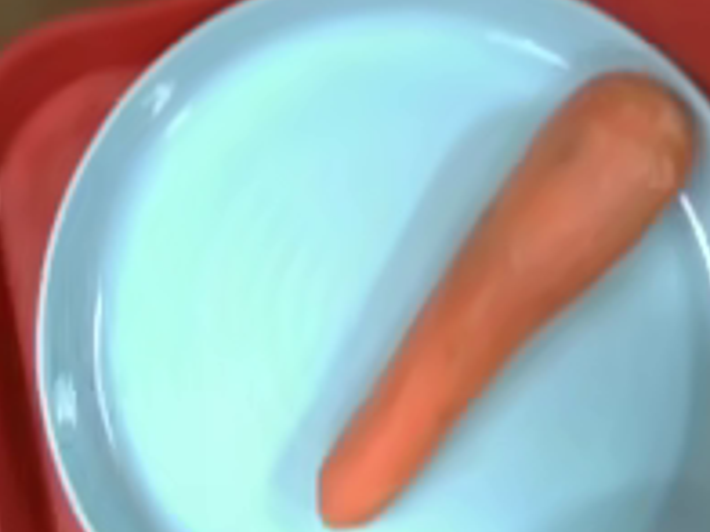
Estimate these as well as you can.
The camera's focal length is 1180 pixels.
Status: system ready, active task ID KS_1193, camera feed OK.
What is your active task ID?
My active task ID is KS_1193.
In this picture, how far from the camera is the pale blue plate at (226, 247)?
309 mm.
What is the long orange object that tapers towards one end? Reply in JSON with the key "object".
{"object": "carrot"}
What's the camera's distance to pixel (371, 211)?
312 mm.
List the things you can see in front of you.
A carrot, a plate and a red tray.
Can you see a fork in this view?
No, there's no fork.
